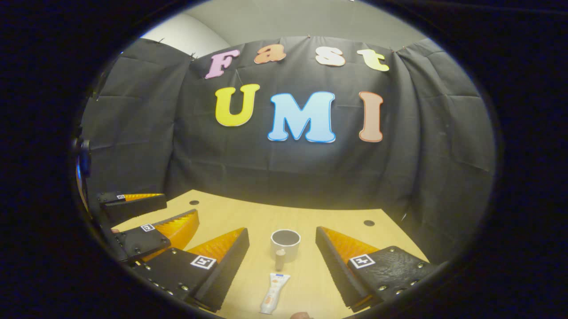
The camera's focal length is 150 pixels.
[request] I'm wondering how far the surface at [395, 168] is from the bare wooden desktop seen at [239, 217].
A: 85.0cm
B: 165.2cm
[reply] A
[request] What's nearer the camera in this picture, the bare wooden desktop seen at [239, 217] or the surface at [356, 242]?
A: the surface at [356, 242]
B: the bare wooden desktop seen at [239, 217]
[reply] A
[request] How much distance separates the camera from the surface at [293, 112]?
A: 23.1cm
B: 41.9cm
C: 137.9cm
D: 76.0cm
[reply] D
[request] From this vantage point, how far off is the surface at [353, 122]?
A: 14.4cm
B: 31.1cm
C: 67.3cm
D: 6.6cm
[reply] C
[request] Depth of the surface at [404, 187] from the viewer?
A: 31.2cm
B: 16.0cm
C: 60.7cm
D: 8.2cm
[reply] C
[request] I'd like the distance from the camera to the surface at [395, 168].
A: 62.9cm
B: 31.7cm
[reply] A
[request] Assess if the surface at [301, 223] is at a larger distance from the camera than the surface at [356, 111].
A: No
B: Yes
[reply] A
